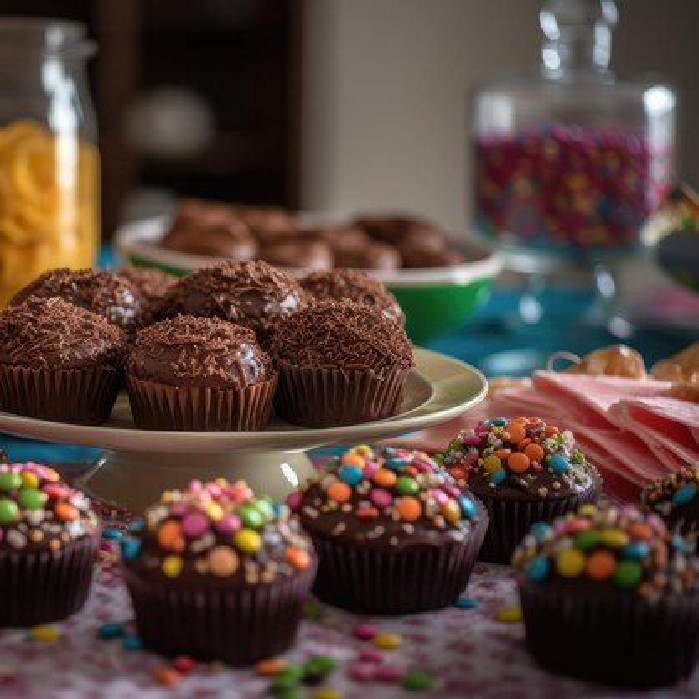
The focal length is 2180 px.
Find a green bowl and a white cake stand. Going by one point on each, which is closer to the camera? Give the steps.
Green bowl: at (411, 289), depth ≈ 107.9 cm
White cake stand: at (191, 451), depth ≈ 80.3 cm
Compare the depths: 80.3 < 107.9
Closer: white cake stand
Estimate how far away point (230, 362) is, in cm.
82.7
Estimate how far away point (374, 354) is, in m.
0.84
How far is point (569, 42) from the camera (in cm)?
123.3
